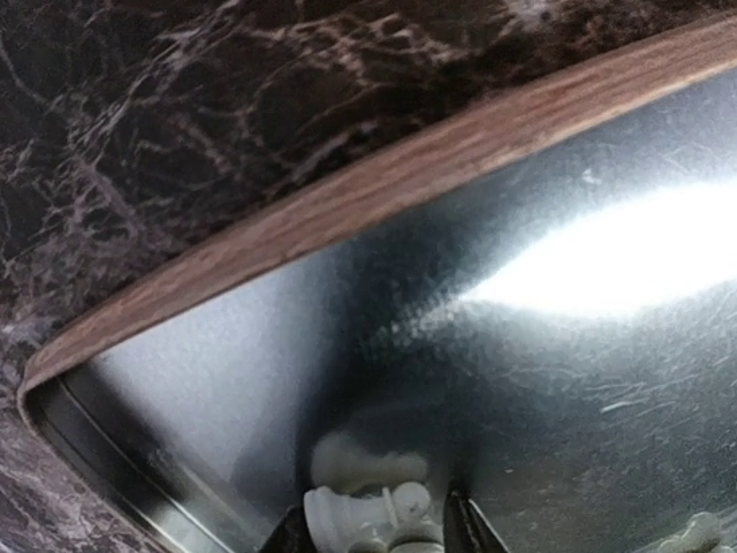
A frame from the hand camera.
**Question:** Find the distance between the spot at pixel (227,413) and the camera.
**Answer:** 3.3 in

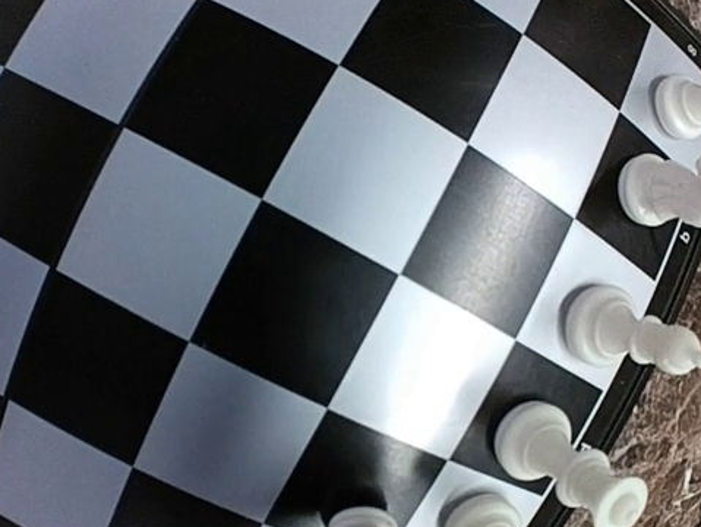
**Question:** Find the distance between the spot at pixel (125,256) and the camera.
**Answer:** 3.6 in

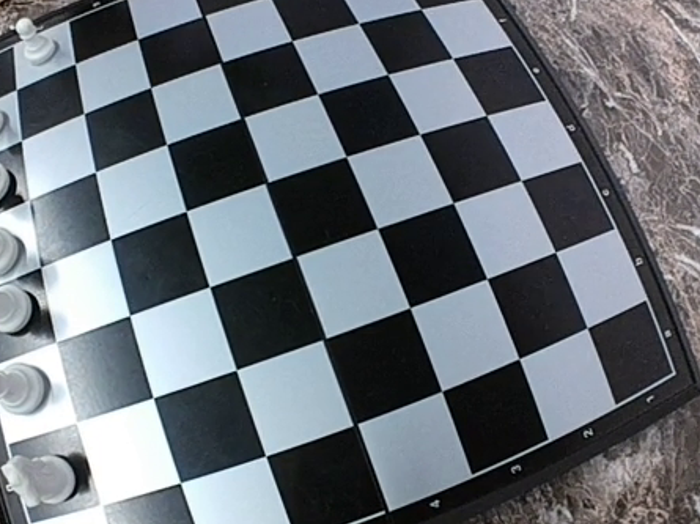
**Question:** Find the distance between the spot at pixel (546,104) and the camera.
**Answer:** 8.7 in

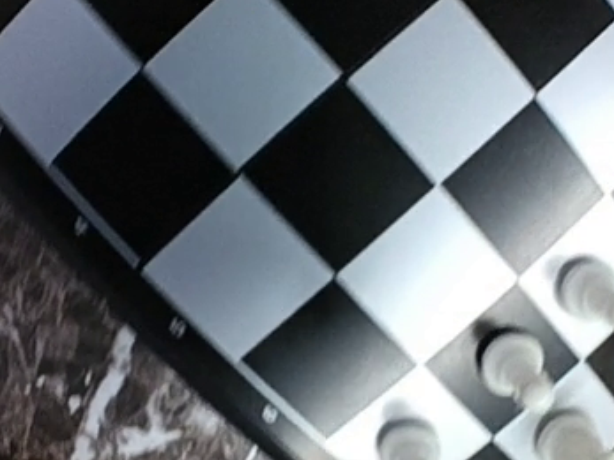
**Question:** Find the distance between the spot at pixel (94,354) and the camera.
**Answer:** 6.3 in

